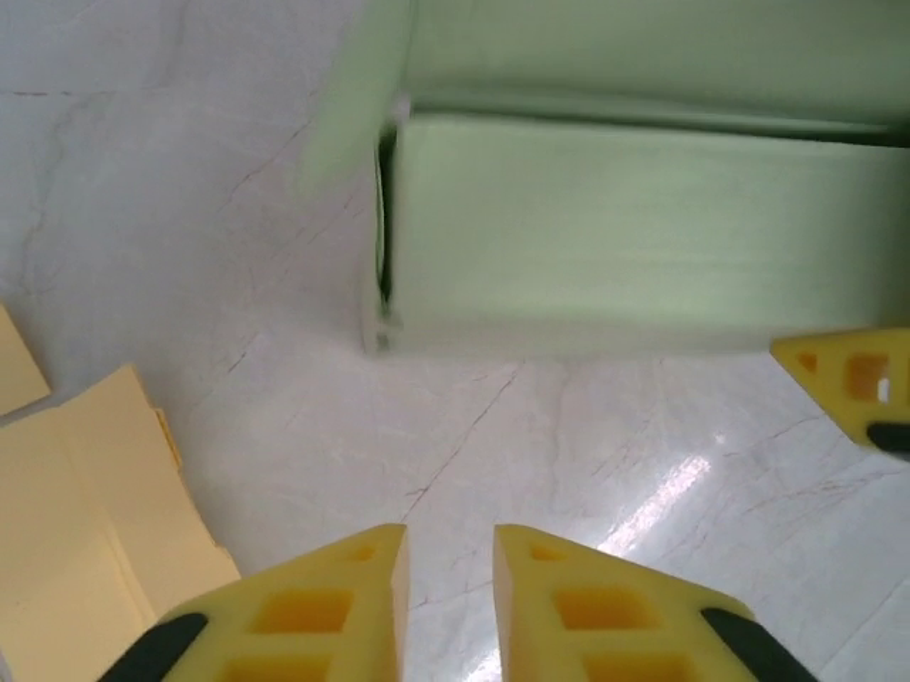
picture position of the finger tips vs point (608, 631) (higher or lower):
higher
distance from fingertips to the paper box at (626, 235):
0.068 meters
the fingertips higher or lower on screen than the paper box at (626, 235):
lower
